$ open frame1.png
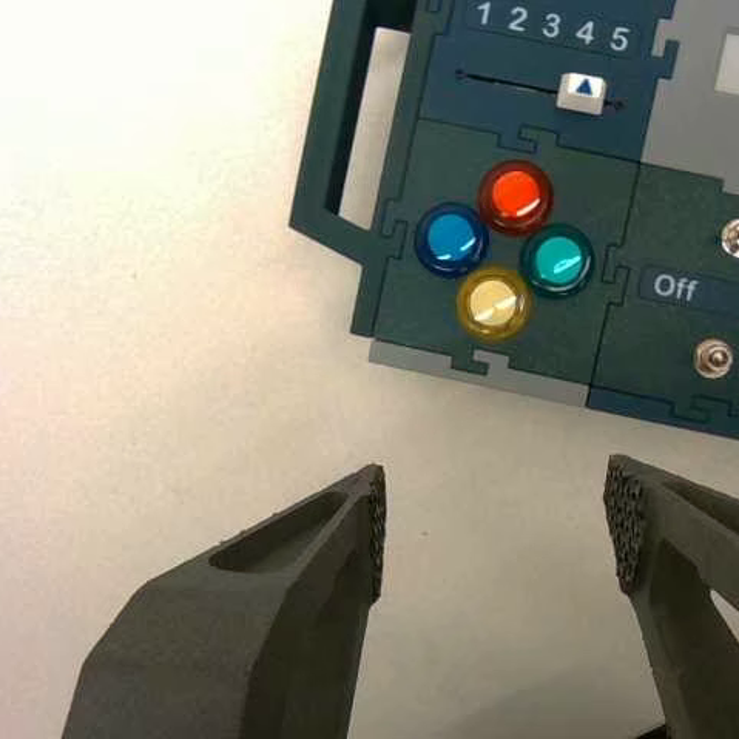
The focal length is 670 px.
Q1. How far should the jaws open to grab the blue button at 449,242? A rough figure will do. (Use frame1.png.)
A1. Measured across, the blue button at 449,242 comes to 0.03 metres.

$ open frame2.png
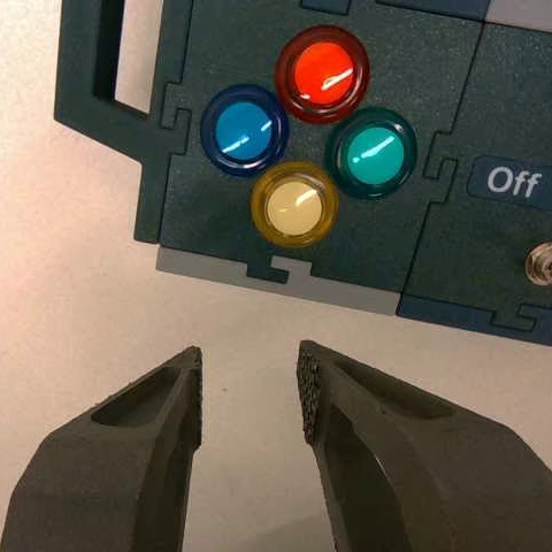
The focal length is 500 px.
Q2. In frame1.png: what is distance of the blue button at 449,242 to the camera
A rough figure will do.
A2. The camera depth at the blue button at 449,242 is 0.28 metres.

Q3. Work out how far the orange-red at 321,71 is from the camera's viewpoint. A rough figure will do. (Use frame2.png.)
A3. Looking through the camera, the orange-red at 321,71 is about 0.17 metres away.

